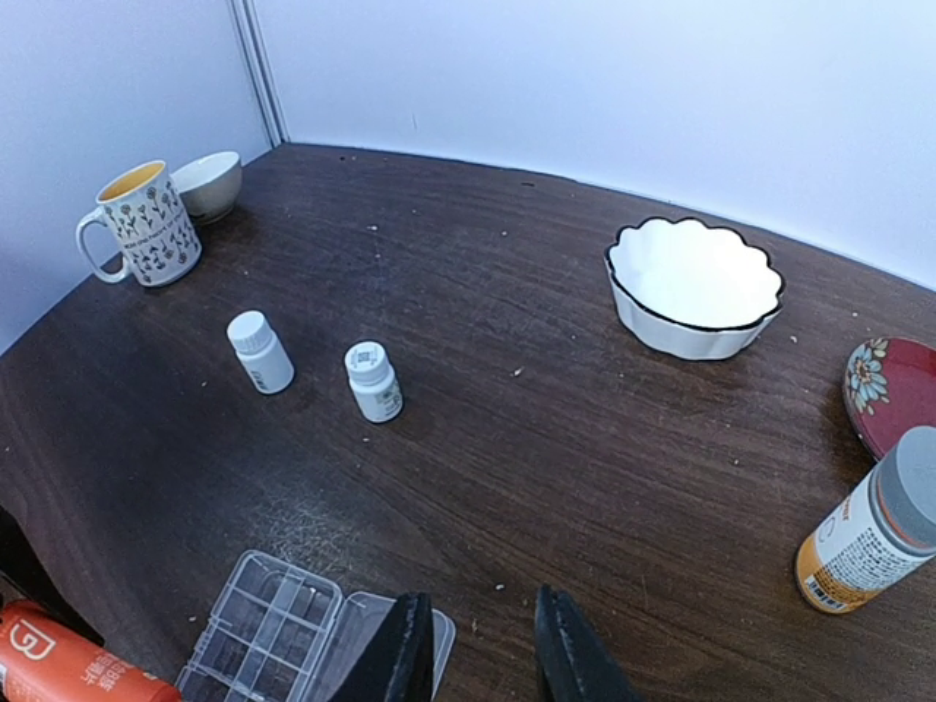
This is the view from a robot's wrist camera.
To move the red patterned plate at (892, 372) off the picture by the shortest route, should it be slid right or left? Right.
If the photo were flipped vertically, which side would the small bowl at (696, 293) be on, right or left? Right.
